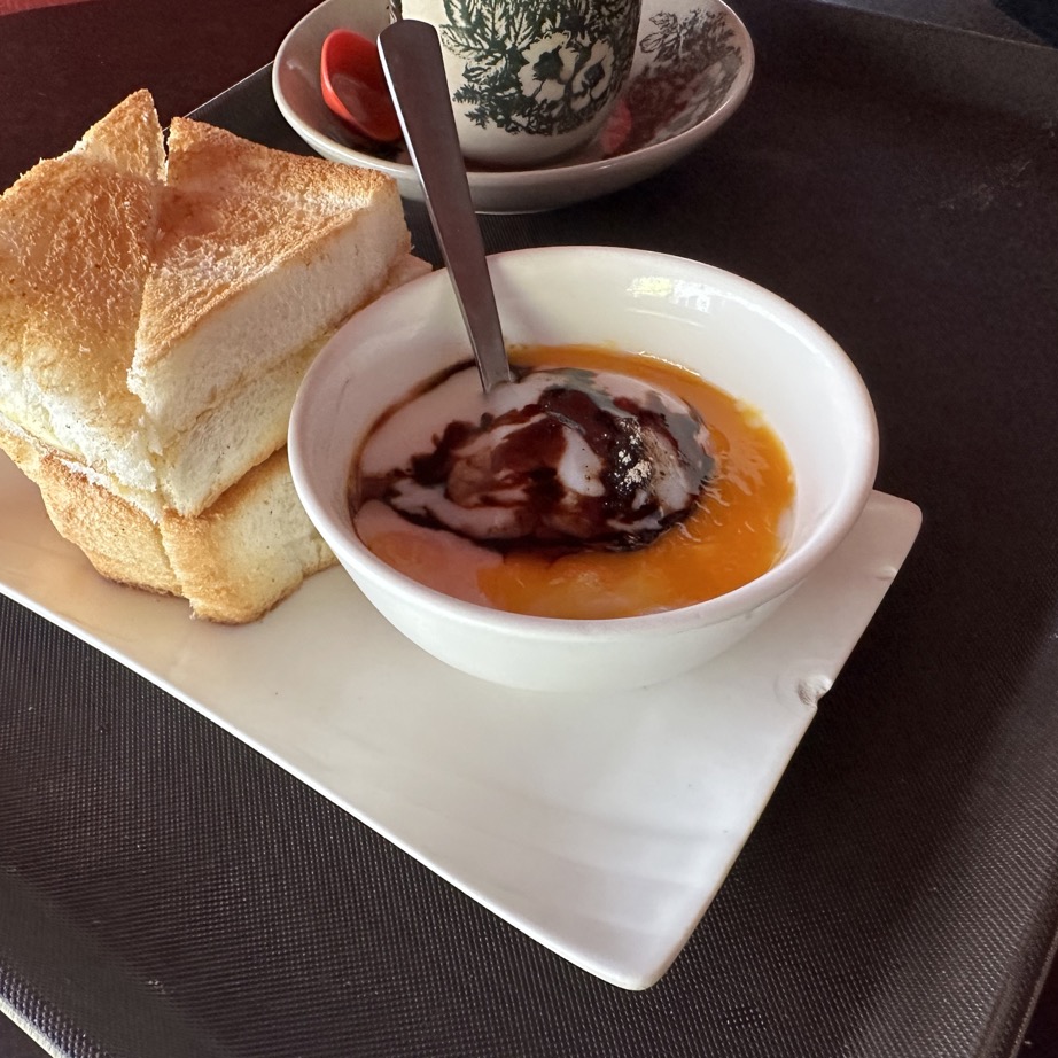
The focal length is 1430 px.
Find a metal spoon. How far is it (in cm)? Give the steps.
Location: (445, 184)
Edge pixels: (402, 20), (498, 383)
Size in the image = sqrt((498 - 402)^2 + (383 - 20)^2) = 375 px
True size ≈ 7.8 cm
Depth = focal length * true size / size in the image = 1430 * 7.8 / 375 = 29.7 cm
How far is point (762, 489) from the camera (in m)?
0.28
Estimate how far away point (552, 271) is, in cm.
30.0
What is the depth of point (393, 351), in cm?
29.3
